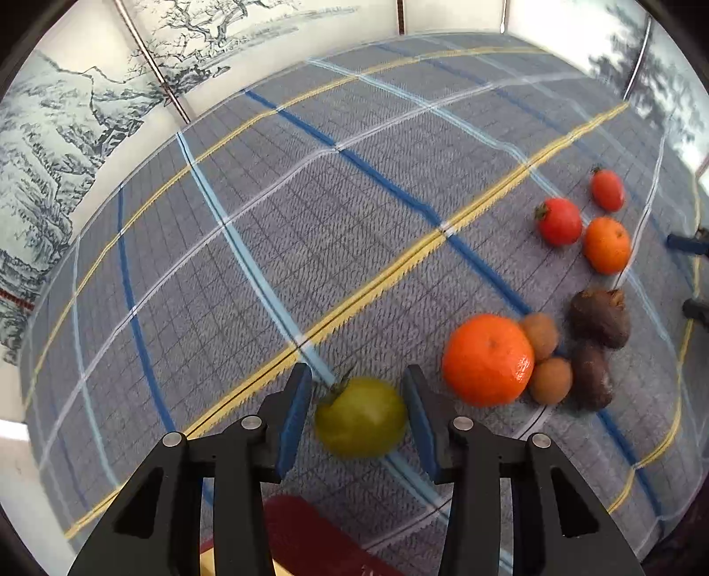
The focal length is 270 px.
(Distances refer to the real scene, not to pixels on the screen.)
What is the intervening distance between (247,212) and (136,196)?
0.182m

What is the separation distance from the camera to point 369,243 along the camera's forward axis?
0.486 feet

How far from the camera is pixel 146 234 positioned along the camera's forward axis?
0.600 feet

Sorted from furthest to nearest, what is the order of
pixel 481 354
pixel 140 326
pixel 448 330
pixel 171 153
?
pixel 171 153, pixel 140 326, pixel 448 330, pixel 481 354

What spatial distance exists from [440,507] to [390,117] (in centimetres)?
26.9

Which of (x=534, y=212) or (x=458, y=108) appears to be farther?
(x=458, y=108)

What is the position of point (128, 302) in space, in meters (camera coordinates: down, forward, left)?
(0.002, 0.161, 0.180)

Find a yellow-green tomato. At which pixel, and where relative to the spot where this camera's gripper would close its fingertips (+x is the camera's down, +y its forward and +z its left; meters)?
[361, 419], offset (0.009, -0.037, -0.002)

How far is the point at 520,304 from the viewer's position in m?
0.125

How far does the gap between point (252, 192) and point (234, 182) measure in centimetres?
2.6

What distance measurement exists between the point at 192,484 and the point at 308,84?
1.145 ft

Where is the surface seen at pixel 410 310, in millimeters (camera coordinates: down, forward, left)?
(5, 132, -27)

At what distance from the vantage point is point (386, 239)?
0.484ft

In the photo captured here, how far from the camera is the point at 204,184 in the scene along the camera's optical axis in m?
0.190

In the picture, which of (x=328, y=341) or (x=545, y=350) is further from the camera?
(x=328, y=341)

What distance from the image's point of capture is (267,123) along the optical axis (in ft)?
0.691

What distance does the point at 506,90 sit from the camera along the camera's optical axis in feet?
0.666

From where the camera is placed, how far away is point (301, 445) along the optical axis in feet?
0.380
